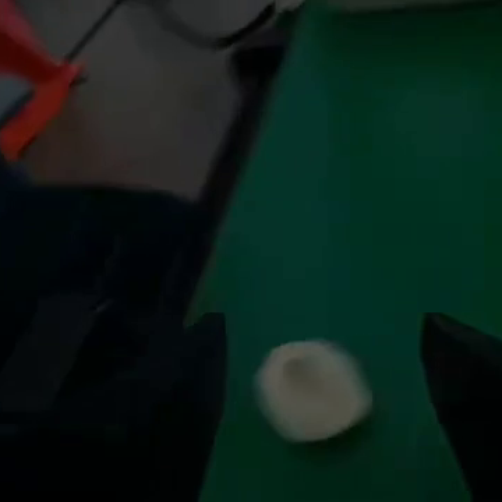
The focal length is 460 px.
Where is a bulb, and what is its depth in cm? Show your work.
Position in the image: (313, 391)
Edge pixels: (287, 344), (334, 437)
Apparent size = sqrt((334 - 287)**2 + (437 - 344)**2) = 104 px
True size ~ 3.3 cm
Depth = focal length * true size / apparent size = 460 * 3.3 / 104 = 14.6 cm
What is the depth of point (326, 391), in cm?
14.6
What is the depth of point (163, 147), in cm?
151.7
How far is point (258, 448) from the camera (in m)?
0.16
